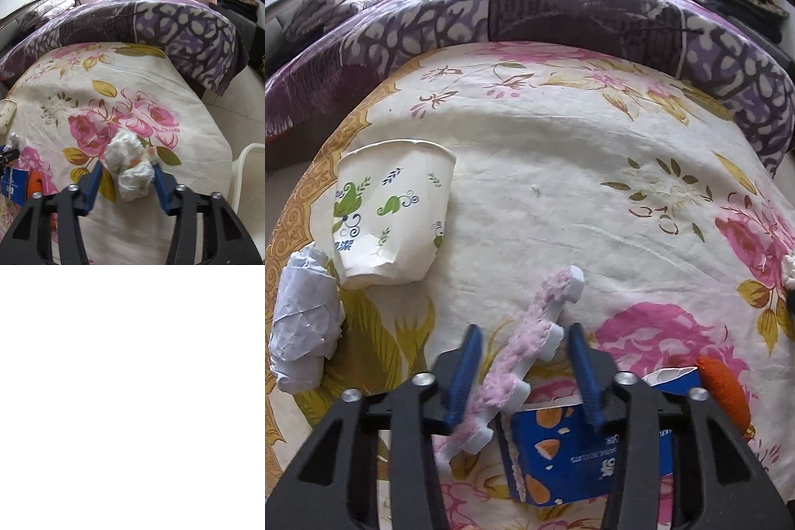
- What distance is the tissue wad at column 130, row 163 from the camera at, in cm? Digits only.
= 10.3
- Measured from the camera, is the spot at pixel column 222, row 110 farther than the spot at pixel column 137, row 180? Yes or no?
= yes
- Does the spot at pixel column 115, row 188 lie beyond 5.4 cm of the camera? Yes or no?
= yes
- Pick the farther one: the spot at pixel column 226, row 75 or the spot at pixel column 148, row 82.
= spot at pixel column 226, row 75
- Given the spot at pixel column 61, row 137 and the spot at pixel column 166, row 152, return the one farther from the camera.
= spot at pixel column 61, row 137
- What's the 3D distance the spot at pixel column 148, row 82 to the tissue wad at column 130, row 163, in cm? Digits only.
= 13.0
